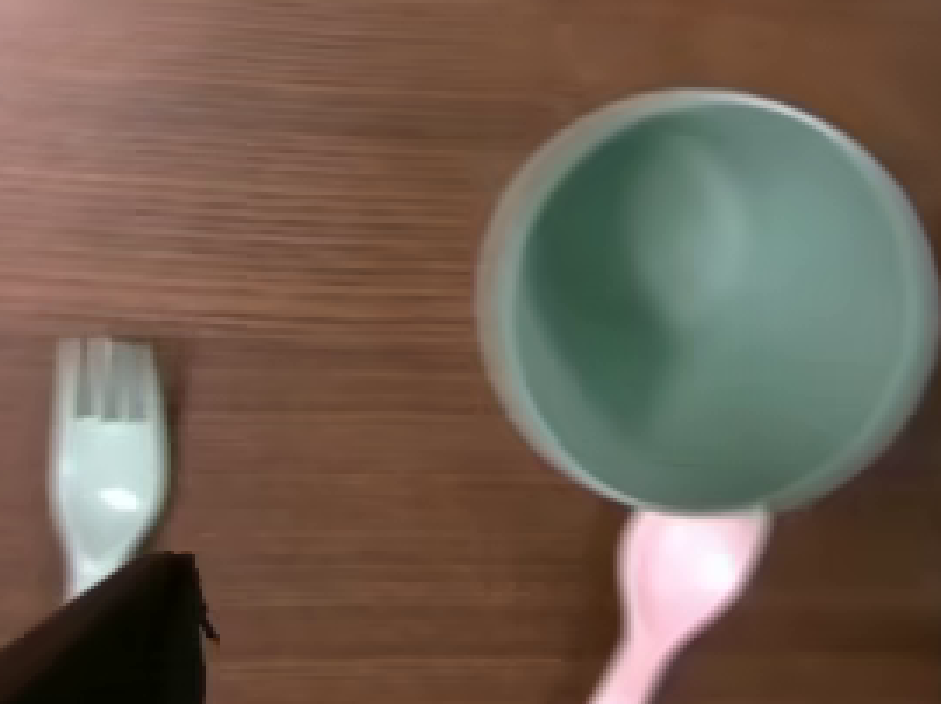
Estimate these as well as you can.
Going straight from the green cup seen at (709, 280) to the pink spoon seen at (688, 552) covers 7.1 cm.
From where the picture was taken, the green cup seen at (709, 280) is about 27.3 cm away.
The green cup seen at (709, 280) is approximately 7.9 cm in width.
